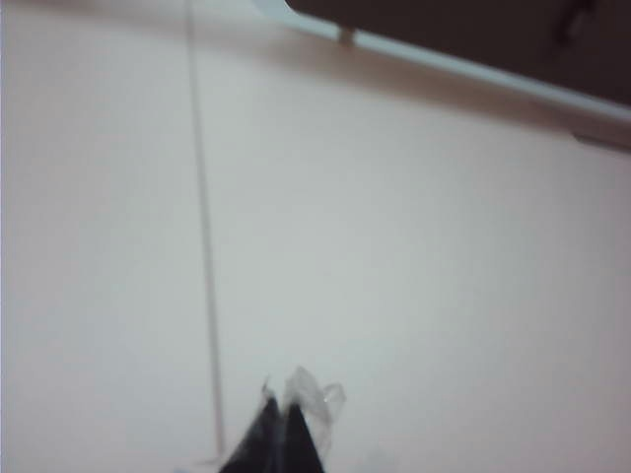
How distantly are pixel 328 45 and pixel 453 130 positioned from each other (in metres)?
0.20

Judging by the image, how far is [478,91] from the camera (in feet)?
2.11

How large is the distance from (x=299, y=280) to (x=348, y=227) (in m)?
0.07

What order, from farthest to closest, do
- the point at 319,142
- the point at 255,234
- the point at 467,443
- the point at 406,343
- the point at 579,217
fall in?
the point at 579,217
the point at 319,142
the point at 255,234
the point at 406,343
the point at 467,443

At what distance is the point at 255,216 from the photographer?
0.983 feet

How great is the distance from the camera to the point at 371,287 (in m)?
0.29

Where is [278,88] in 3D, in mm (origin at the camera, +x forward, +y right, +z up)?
(444, -45, 148)

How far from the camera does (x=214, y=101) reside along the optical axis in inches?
15.26

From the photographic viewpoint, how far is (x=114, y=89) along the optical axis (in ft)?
1.15

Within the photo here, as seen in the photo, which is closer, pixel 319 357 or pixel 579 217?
pixel 319 357

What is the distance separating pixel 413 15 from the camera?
0.58 metres

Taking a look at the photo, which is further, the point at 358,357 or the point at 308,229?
the point at 308,229

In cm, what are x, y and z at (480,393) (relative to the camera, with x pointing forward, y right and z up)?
(25.6, 8.9, -8.9)

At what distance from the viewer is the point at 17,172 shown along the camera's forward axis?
0.851ft

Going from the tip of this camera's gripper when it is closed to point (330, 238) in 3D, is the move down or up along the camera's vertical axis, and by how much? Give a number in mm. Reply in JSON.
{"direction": "up", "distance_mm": 37}

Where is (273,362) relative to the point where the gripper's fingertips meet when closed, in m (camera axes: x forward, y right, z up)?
(0.131, -0.016, -0.025)

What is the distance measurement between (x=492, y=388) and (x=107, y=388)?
204mm

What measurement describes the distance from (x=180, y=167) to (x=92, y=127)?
0.07 metres

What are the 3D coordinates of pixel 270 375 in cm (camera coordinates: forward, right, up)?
(22.0, -2.6, -6.8)

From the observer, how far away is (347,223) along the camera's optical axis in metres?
0.33

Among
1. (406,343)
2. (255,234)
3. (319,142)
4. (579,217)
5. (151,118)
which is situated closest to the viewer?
(406,343)

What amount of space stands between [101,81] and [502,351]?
35.4 centimetres

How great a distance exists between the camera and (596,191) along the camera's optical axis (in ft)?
1.72

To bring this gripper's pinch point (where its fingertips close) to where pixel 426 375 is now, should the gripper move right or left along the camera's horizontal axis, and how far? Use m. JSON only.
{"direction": "right", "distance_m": 0.067}

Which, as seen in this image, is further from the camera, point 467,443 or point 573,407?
point 573,407

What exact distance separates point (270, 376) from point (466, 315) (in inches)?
5.73

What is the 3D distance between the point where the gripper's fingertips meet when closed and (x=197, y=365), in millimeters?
130
